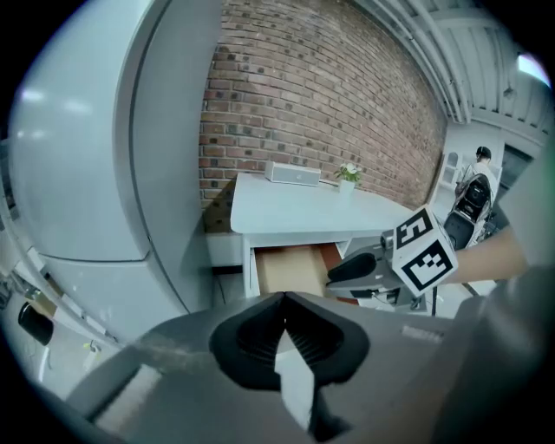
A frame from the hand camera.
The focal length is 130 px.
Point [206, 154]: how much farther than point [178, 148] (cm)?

Approximately 29.2 cm.

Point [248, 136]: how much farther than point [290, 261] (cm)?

Approximately 14.1 cm.

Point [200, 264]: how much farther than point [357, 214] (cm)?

Approximately 19.8 cm.

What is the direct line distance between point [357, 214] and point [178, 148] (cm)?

About 57.0 cm.

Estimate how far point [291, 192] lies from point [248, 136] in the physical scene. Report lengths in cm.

Roughly 43.8 cm in a straight line.

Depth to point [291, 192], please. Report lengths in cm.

44.0 cm from the camera.

